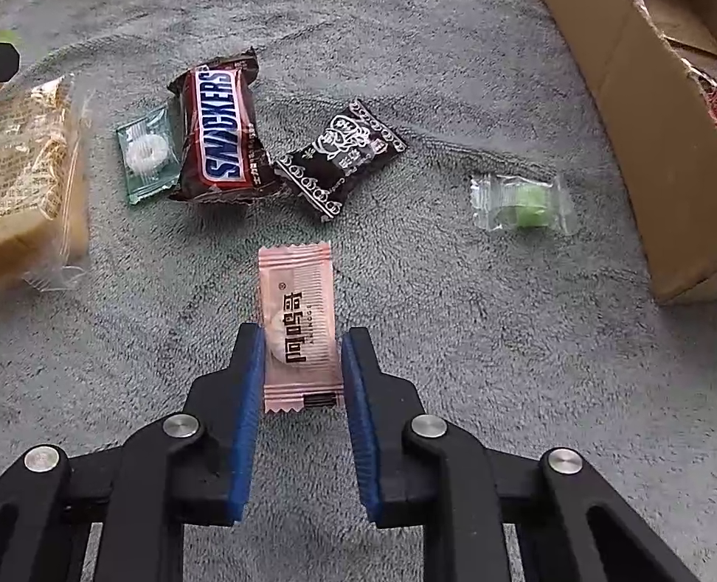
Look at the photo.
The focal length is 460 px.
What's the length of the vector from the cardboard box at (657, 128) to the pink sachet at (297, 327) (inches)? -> 5.8
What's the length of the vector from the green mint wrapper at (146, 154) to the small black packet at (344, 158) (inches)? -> 3.1
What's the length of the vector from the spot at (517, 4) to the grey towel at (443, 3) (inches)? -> 1.8
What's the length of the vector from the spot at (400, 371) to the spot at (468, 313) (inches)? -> 1.2
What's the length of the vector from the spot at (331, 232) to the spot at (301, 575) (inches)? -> 4.5
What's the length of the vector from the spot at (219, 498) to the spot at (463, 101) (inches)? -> 6.8
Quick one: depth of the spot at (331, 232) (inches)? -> 6.1
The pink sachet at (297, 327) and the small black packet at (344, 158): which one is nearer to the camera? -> pink sachet
